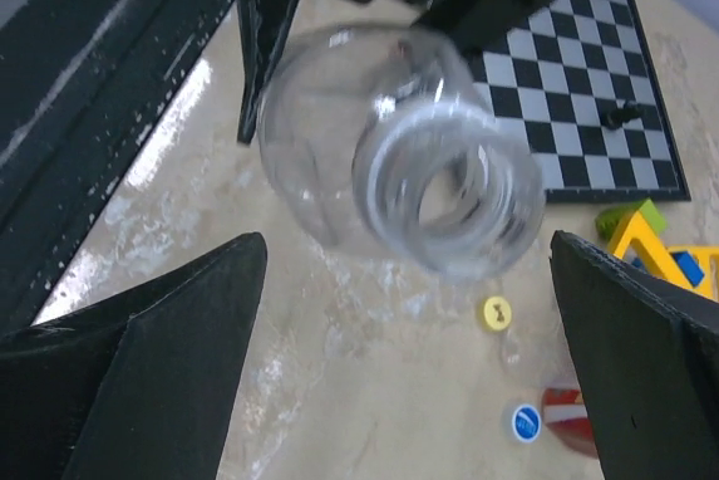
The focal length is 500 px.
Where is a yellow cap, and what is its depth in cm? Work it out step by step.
Location: (495, 309)
Edges: (495, 297), (495, 331)
Size in the image = 331 − 297 = 34 px
True size ≈ 2.9 cm
Distance = focal length × true size ÷ size in the image = 500 × 2.9 ÷ 34 = 42.6 cm
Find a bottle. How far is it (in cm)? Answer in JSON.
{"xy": [389, 158], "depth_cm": 9.0}
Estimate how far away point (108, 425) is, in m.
0.074
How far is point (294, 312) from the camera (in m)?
0.365
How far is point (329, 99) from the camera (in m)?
0.111
